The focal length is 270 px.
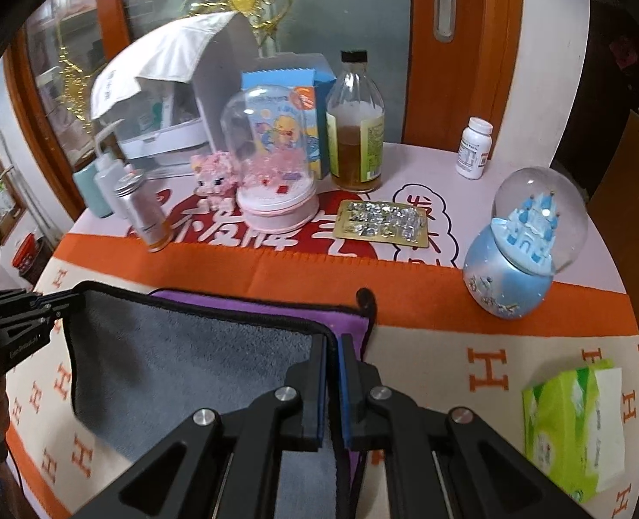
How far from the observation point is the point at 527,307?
0.642 feet

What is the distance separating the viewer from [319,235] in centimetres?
32.2

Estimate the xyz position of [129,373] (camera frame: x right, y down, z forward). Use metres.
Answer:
(-0.170, 0.098, 0.173)

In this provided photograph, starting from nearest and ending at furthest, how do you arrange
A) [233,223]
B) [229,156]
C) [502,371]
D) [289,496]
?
[289,496] → [502,371] → [229,156] → [233,223]

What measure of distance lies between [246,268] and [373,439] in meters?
0.260

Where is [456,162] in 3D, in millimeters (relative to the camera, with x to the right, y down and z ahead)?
(250, -184, 419)

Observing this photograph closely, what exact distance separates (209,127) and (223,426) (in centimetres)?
42.8

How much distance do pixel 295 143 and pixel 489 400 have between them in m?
0.338

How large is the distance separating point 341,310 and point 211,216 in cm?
25.1

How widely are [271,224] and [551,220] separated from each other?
0.986 ft

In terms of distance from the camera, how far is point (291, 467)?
0.129 metres

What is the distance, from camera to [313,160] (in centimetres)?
37.1

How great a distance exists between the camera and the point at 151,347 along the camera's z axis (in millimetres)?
185

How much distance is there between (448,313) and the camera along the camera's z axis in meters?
0.241

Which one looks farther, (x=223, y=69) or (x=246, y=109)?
(x=223, y=69)

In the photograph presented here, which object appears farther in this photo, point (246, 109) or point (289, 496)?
point (246, 109)

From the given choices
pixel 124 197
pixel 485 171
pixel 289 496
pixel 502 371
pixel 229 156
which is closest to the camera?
pixel 289 496

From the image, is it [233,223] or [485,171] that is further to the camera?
[485,171]

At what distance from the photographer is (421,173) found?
39.6cm

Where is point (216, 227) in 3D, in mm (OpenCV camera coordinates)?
(-144, -46, 350)

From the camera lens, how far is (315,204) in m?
0.337

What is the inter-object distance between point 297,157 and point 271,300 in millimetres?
169

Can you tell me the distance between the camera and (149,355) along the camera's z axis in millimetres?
183
